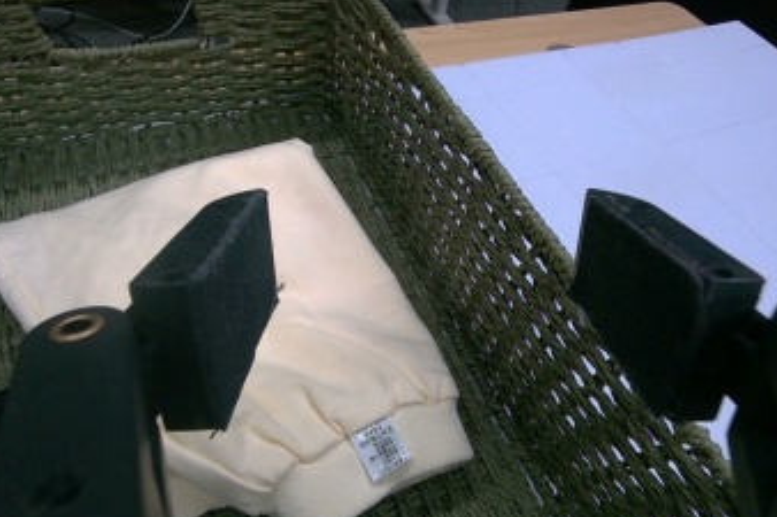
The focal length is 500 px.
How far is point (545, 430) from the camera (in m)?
0.227
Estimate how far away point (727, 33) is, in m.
0.592
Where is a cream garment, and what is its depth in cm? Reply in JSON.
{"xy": [350, 368], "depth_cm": 22.1}
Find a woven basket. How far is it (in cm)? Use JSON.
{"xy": [49, 125], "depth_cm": 31.3}
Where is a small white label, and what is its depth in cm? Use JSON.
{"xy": [378, 442], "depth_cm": 20.5}
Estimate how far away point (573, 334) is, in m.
0.188
